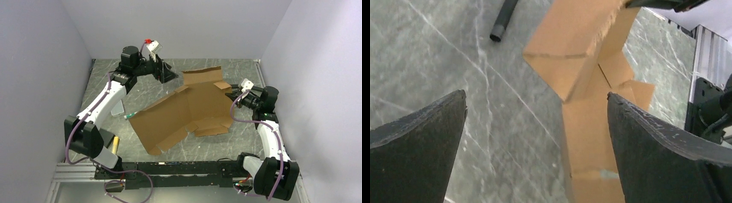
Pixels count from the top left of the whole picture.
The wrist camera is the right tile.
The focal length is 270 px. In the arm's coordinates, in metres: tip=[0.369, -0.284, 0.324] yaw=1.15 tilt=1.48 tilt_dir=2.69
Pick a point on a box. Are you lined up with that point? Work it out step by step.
Box: pixel (589, 32)
Where the gripper would land if it went straight down: (484, 187)
Error right in the picture ≈ 0.052 m
Error up in the picture ≈ 0.085 m
Picture right, in the arm's axes = (cos(yaw), sin(yaw)) = (cos(1.15), sin(1.15)) = (0.408, 0.913)
Picture up, in the arm's axes = (-sin(yaw), cos(yaw)) = (-0.913, 0.408)
Move = error right × picture right + error up × picture up = 0.052 × (0.408, 0.913) + 0.085 × (-0.913, 0.408) = (-0.056, 0.082) m
Goal = tip + move = (0.369, -0.284) + (-0.056, 0.082) = (0.313, -0.202) m
Distance to move = √((-0.056)² + 0.082²) = 0.099 m
Lined up (within 0.02 m)? 0.099 ≥ 0.02, so no
